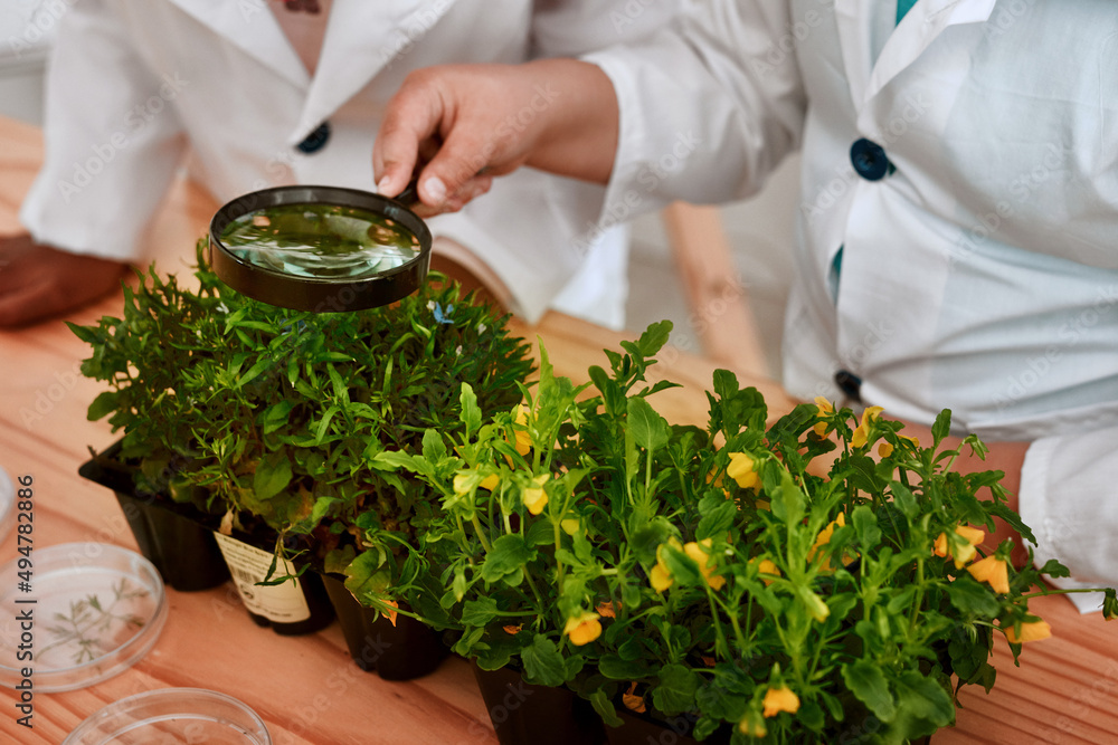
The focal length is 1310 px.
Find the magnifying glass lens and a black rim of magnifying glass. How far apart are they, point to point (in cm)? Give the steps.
Magnifying glass lens: pixel (320, 241), depth: about 60.7 cm
Black rim of magnifying glass: pixel (319, 286), depth: about 53.2 cm
Offset in the image plane: about 2.9 cm
Depth offset = 60.7 - 53.2 = 7.5 cm
Distance = sqrt(offset in the image plane^2 + depth offset^2) = sqrt(2.9^2 + 7.5^2) = 8.0 cm
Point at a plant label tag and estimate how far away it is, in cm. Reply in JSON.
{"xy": [256, 572], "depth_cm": 56.6}
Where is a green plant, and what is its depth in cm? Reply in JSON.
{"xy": [292, 402], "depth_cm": 53.2}
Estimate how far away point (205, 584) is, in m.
0.609
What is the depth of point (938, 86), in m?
0.661
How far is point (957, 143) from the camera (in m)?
0.666
